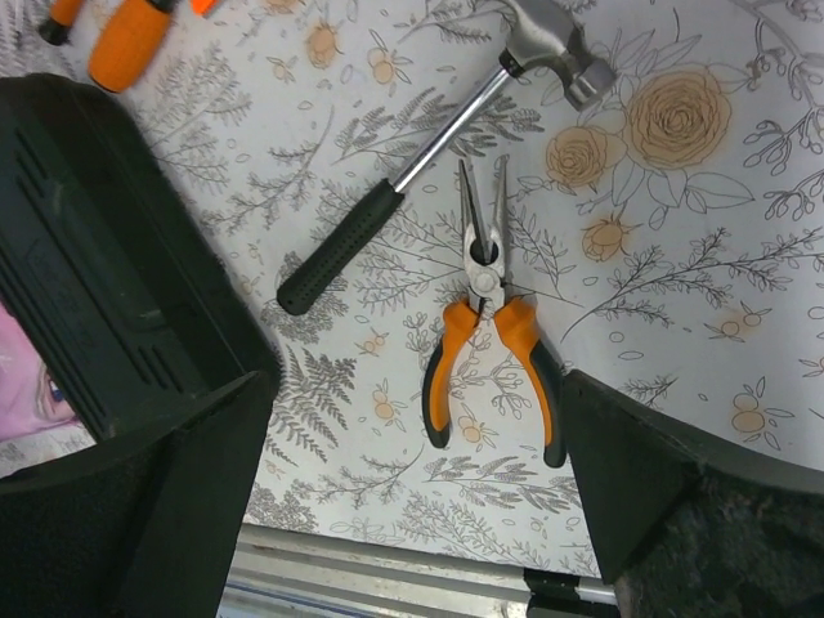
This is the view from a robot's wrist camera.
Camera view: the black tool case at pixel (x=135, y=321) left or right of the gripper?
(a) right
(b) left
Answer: b
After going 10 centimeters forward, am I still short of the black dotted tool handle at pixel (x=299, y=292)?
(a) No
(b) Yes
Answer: b
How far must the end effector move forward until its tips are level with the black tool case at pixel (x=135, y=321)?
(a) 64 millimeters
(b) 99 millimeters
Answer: b
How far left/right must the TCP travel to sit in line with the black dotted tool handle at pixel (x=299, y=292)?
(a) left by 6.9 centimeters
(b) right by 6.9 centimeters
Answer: a
